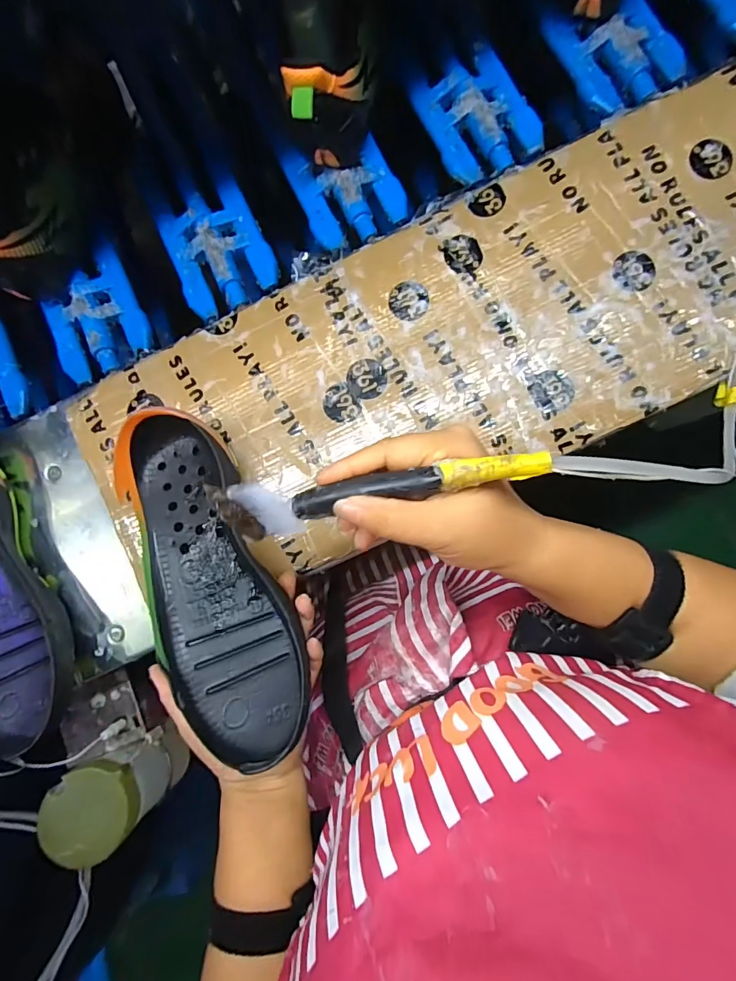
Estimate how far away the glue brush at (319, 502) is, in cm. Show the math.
Opposite edges: (216, 509), (552, 471)
Physical span across the line of sight ≈ 17.5 cm
Apparent span = sqrt((552 - 216)^2 + (509 - 471)^2) = 338 px
Focal length ≈ 450 px
Distance from the camera = focal length * physical span / apparent span = 450 * 17.5 / 338 = 23.3 cm
